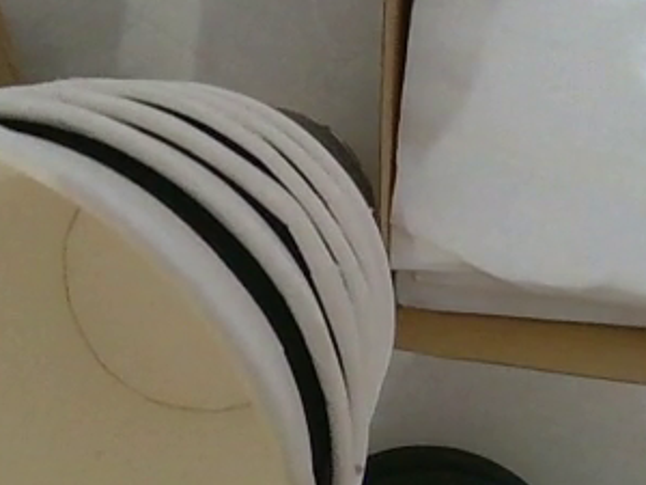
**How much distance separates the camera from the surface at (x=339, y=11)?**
257 millimeters

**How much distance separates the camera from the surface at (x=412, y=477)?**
267 millimeters

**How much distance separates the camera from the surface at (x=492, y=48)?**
220 millimeters

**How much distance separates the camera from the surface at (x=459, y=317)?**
234 millimeters

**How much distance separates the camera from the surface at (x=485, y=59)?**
220 millimeters

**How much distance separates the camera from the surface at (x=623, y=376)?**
212 millimeters

